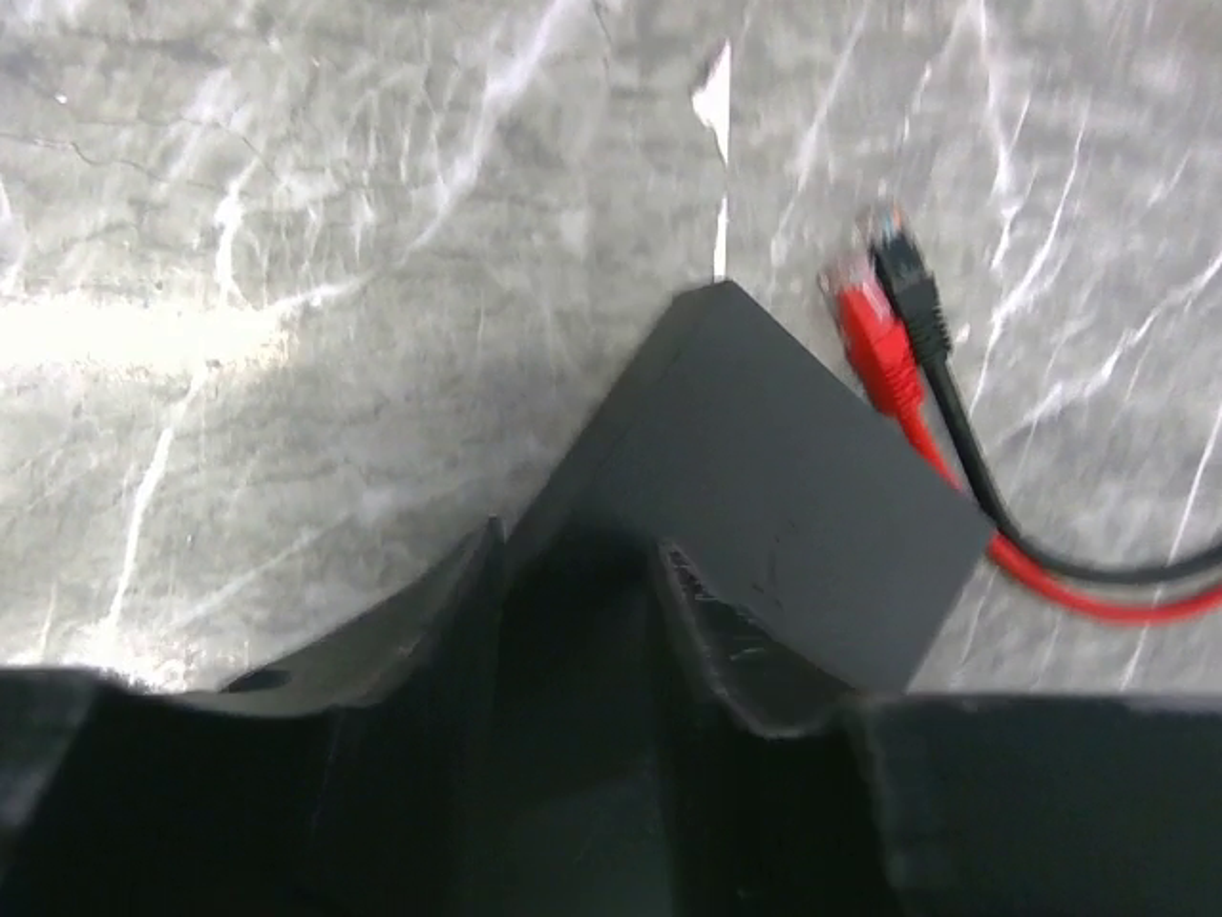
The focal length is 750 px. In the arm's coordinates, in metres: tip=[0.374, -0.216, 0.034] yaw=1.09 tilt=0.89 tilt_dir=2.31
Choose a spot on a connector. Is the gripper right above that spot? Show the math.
Connector: pixel (871, 333)
Where the gripper would land: (578, 551)
Gap right in the picture ≈ 0.083 m
Gap up in the picture ≈ 0.049 m
Picture right, in the arm's axes = (cos(yaw), sin(yaw)) = (cos(1.09), sin(1.09)) = (0.462, 0.887)
Picture up, in the arm's axes = (-sin(yaw), cos(yaw)) = (-0.887, 0.462)
Move = gap right * picture right + gap up * picture up = 0.083 * (0.462, 0.887) + 0.049 * (-0.887, 0.462) = (-0.005, 0.096) m
New position = tip + move = (0.374, -0.216) + (-0.005, 0.096) = (0.369, -0.120) m
Distance to move = sqrt((-0.005)^2 + 0.096^2) = 0.096 m
Lined up (within 0.02 m)? 0.096 >= 0.02, so no
